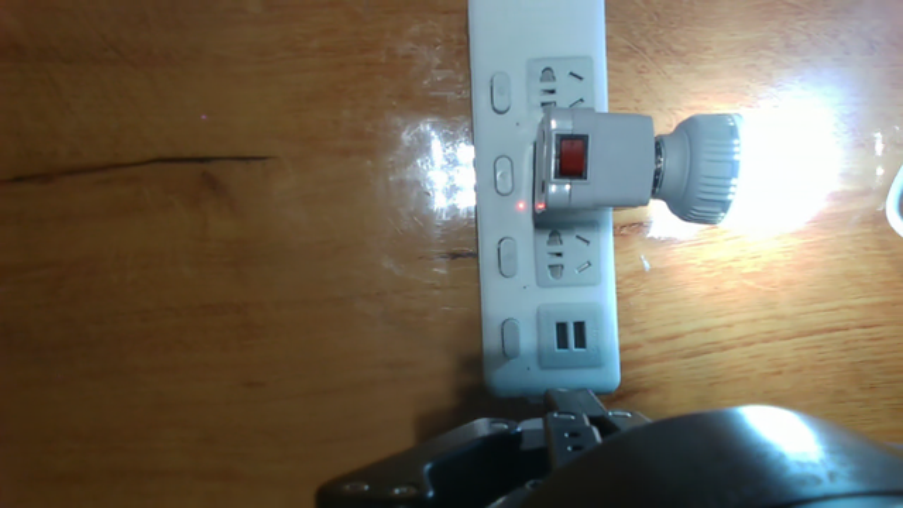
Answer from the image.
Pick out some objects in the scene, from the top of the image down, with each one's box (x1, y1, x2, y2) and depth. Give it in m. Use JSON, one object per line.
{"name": "white power strip", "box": [468, 0, 621, 397], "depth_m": 0.329}
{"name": "lit light bulb", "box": [722, 96, 842, 236], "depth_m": 0.357}
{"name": "white plug adapter", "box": [533, 109, 655, 223], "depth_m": 0.266}
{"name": "white round object", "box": [653, 114, 742, 224], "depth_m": 0.268}

